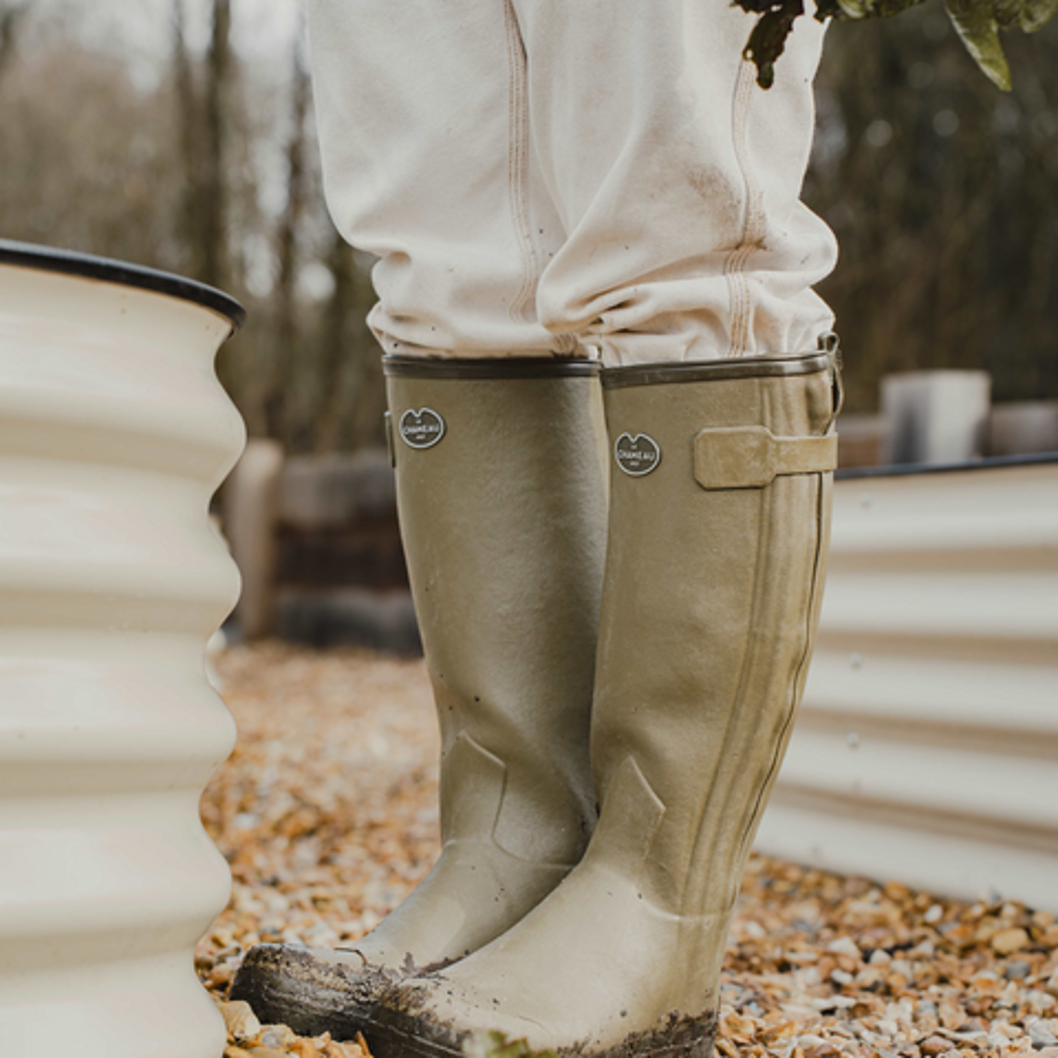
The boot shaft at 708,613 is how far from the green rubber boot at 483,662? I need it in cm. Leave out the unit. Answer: 18.4
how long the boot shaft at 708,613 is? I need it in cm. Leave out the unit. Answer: 33.3
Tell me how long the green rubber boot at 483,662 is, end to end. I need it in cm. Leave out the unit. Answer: 44.2
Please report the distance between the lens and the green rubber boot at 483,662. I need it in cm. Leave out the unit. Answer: 116.3
